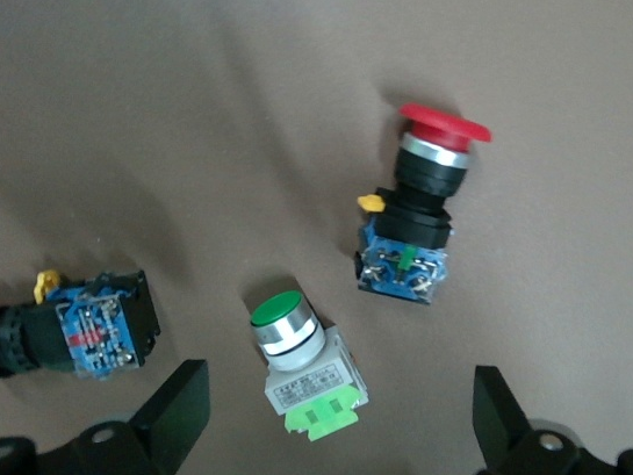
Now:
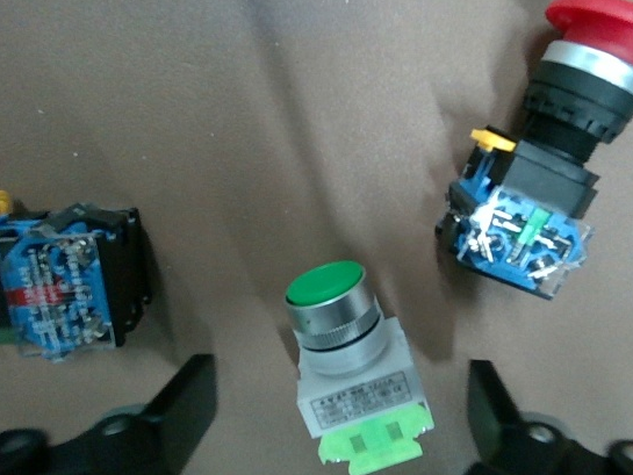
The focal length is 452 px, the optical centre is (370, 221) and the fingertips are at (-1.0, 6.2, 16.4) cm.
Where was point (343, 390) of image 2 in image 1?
[295, 380]
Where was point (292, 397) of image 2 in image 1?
[263, 388]
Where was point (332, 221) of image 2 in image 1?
[278, 264]
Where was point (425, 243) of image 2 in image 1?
[347, 272]
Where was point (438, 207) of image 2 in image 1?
[354, 244]
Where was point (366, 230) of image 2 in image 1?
[303, 268]
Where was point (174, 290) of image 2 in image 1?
[175, 324]
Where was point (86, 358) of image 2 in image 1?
[121, 376]
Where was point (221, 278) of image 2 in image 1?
[206, 311]
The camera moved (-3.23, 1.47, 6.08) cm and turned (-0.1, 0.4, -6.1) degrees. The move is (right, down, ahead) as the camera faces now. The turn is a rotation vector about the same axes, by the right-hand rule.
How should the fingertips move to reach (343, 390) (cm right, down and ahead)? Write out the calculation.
Same point in image 1: (295, 380)
Lens distortion: small
Without the rotation = (295, 380) rotated by (0.1, -0.4, 6.1) degrees = (275, 370)
Parallax in x = 275 − 343 = -68 px
Pixels from centre = 275 − 370 = -95 px
Depth = (focal length × move right − pixels from centre × move ahead) ÷ parallax = (452 × (-3.23) − (-95) × 6.08) ÷ (-68) = (-1459.96 − (-577.6)) ÷ (-68) = -882.36 ÷ (-68) = 13.0 cm
Right of the camera = (x − centre x) × depth ÷ focal length = (343 − 370) × 13.0 ÷ 452 = -0.8 cm
Down from the camera = (y − centre y) × depth ÷ focal length = (390 − 221) × 13.0 ÷ 452 = 4.9 cm
Offset = (right, down, depth) − fingertips = (-0.8, 4.9, 13.0) − (-1.0, 6.2, 16.4) = (0.2, -1.3, -3.4) cm
Is that point where the fingertips would close? maybe
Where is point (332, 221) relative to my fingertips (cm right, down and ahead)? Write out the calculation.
Same point in image 1: (278, 264)
Lens distortion: small
Without the rotation = (278, 264) rotated by (0.1, -0.4, 6.1) degrees = (271, 253)
Parallax in x = 271 − 332 = -61 px
Pixels from centre = 271 − 370 = -99 px
Depth = (focal length × move right − pixels from centre × move ahead) ÷ parallax = (452 × (-3.23) − (-99) × 6.08) ÷ (-61) = (-1459.96 − (-601.92)) ÷ (-61) = -858.04 ÷ (-61) = 14.1 cm
Right of the camera = (x − centre x) × depth ÷ focal length = (332 − 370) × 14.1 ÷ 452 = -1.2 cm
Down from the camera = (y − centre y) × depth ÷ focal length = (221 − 221) × 14.1 ÷ 452 = 0.0 cm
Offset = (right, down, depth) − fingertips = (-1.2, 0.0, 14.1) − (-1.0, 6.2, 16.4) = (-0.2, -6.2, -2.3) cm
Is that point where the fingertips would close? no
